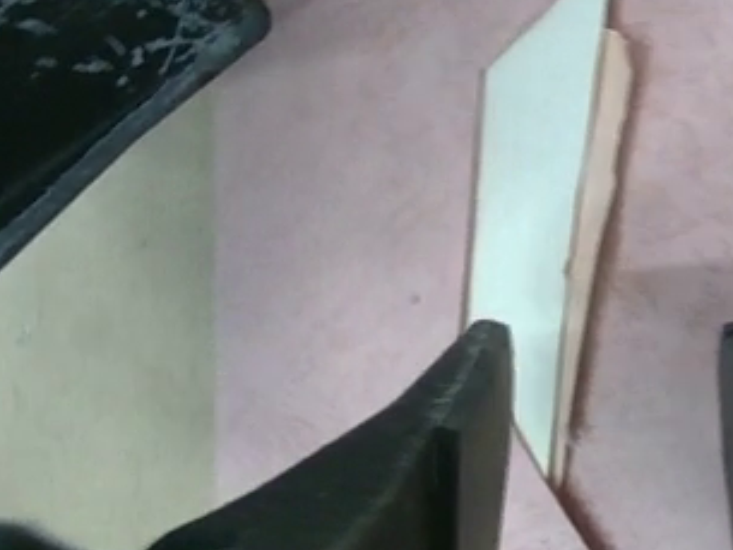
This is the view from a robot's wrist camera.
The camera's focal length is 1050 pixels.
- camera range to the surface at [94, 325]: 25 cm
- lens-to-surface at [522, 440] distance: 18 cm
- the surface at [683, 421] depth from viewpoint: 15 cm
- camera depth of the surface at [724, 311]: 15 cm
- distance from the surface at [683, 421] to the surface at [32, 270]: 17 cm
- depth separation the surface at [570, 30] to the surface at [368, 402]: 5 cm
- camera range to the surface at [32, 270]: 26 cm
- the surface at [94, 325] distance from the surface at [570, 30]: 14 cm
